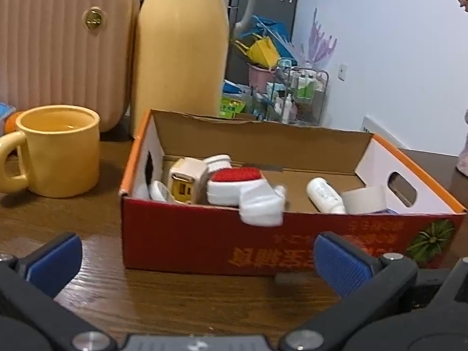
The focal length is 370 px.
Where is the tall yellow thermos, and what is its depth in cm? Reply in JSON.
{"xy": [184, 40], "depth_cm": 48.6}
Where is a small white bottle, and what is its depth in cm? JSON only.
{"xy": [323, 194], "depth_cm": 39.5}
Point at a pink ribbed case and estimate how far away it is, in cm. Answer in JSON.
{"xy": [35, 50], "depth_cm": 47.4}
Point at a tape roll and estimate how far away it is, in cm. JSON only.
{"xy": [364, 199], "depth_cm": 32.7}
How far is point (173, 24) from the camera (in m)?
0.48
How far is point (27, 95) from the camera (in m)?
0.50
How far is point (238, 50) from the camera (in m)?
3.00
